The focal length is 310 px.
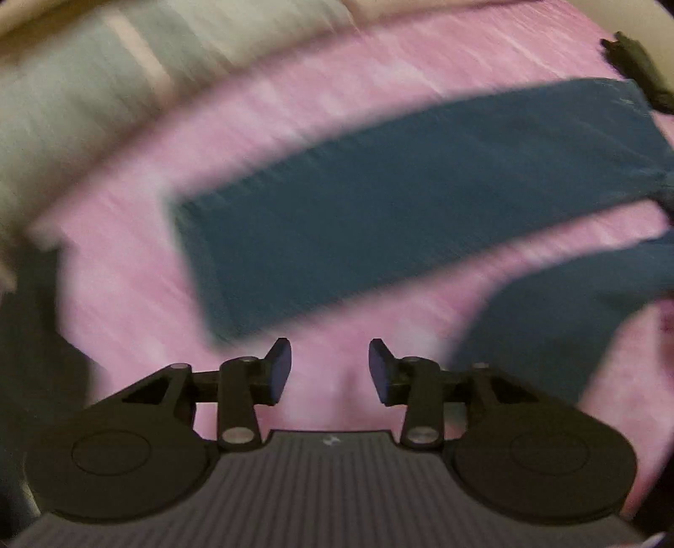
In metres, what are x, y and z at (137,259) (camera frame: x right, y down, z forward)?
(-0.182, -0.017, 0.248)

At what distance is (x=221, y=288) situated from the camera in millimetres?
235

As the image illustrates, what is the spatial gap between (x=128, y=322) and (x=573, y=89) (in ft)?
2.171

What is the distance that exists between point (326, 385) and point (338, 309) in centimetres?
5.5

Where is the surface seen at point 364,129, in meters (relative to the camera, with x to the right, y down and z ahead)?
(0.028, -0.145, 0.284)

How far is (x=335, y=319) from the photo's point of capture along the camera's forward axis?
22.5 centimetres

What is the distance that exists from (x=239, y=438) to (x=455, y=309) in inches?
7.79

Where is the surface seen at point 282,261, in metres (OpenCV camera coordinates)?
(-0.041, -0.013, 0.240)

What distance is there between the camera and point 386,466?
0.053 meters

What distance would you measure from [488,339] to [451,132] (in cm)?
20.5

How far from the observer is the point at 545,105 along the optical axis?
30.4 cm

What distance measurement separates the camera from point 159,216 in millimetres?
258

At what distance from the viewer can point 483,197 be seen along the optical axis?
0.256 m

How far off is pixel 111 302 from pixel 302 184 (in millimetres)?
208

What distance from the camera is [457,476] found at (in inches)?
1.90

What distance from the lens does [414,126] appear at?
28.4 centimetres

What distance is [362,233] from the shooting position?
0.246 meters

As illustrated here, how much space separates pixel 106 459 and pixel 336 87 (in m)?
0.368
